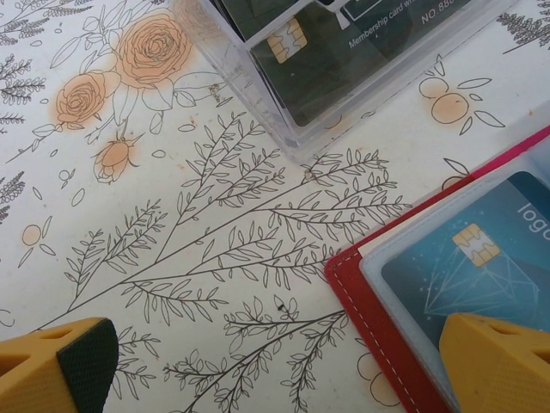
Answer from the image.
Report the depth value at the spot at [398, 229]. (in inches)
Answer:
The range from the camera to the spot at [398, 229] is 4.4 inches.
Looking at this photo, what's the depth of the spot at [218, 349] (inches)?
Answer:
The spot at [218, 349] sits 4.5 inches from the camera.
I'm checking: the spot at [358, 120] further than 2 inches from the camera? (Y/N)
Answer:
Y
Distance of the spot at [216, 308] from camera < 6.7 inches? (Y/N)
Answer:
Y
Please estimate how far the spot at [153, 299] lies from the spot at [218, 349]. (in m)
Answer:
A straight line from the spot at [153, 299] to the spot at [218, 349] would be 0.031 meters long.
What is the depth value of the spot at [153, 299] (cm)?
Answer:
Looking through the camera, the spot at [153, 299] is about 12.5 centimeters away.
